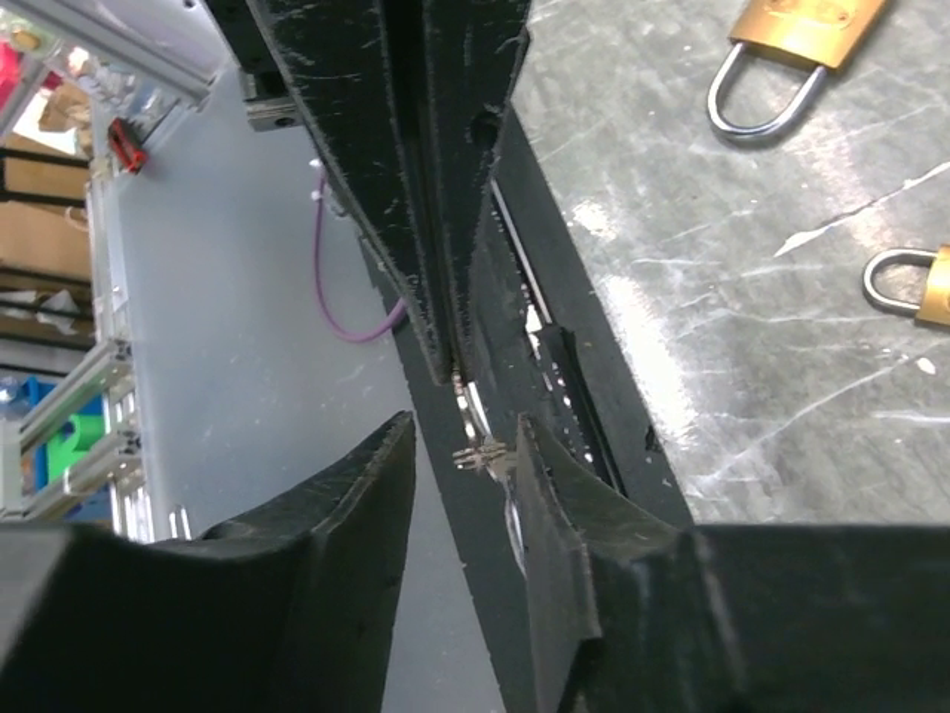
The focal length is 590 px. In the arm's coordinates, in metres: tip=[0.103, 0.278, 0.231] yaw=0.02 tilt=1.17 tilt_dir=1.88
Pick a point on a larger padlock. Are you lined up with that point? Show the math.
Larger padlock: at (820, 30)
Where the gripper would land if lowered straight down: (700, 453)
Offset right in the image ~ 0.084 m
Offset up in the image ~ 0.222 m
Image right, in the arm's axes = (cos(yaw), sin(yaw)) = (cos(0.02), sin(0.02)) = (1.000, 0.020)
Image up, in the arm's axes = (-sin(yaw), cos(yaw)) = (-0.020, 1.000)
Move = offset right * image right + offset up * image up = 0.084 * (1.000, 0.020) + 0.222 * (-0.020, 1.000) = (0.080, 0.224) m
Goal = tip + move = (0.103, 0.278) + (0.080, 0.224) = (0.183, 0.502) m
Distance to move = sqrt(0.080**2 + 0.224**2) = 0.238 m
Lined up (within 0.02 m)? 0.238 >= 0.02, so no
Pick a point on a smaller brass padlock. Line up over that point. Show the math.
Smaller brass padlock: at (888, 259)
Where the gripper would land if lowered straight down: (700, 453)
Offset right in the image ~ 0.099 m
Offset up in the image ~ 0.093 m
Image right, in the arm's axes = (cos(yaw), sin(yaw)) = (cos(0.02), sin(0.02)) = (1.000, 0.020)
Image up, in the arm's axes = (-sin(yaw), cos(yaw)) = (-0.020, 1.000)
Move = offset right * image right + offset up * image up = 0.099 * (1.000, 0.020) + 0.093 * (-0.020, 1.000) = (0.097, 0.095) m
Goal = tip + move = (0.103, 0.278) + (0.097, 0.095) = (0.200, 0.373) m
Distance to move = sqrt(0.097**2 + 0.095**2) = 0.136 m
Lined up to begin with (within 0.02 m)? 0.136 >= 0.02, so no
